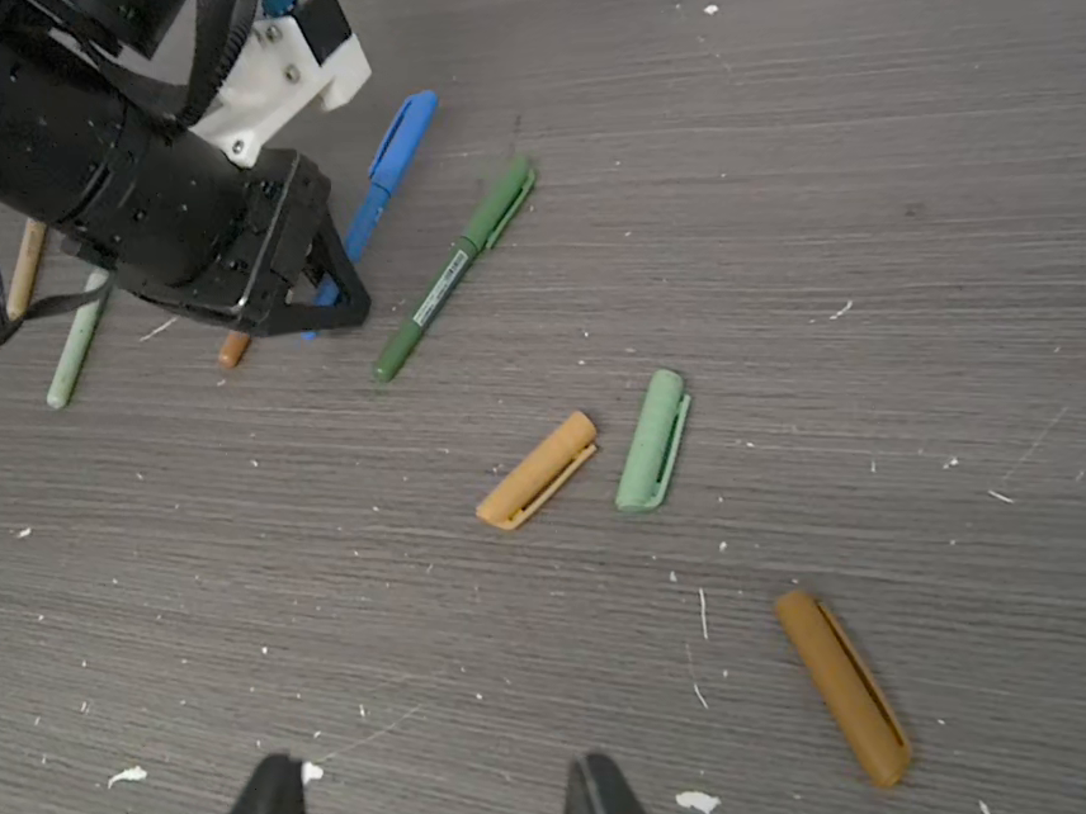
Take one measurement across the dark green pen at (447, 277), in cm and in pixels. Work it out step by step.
Real span ≈ 13.6 cm
Edges: (376, 378), (530, 162)
Span in pixels = sqrt((530 - 376)^2 + (378 - 162)^2) = 265 px
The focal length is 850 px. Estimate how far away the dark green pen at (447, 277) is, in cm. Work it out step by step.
Depth = focal length * real span / span in pixels = 850 * 13.6 / 265 = 43.6 cm
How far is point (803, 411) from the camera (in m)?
0.339
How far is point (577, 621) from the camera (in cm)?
31.6
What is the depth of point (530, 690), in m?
0.308
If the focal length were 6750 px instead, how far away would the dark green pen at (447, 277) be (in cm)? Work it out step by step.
Depth = focal length * real span / span in pixels = 6750 * 13.6 / 265 = 346.4 cm
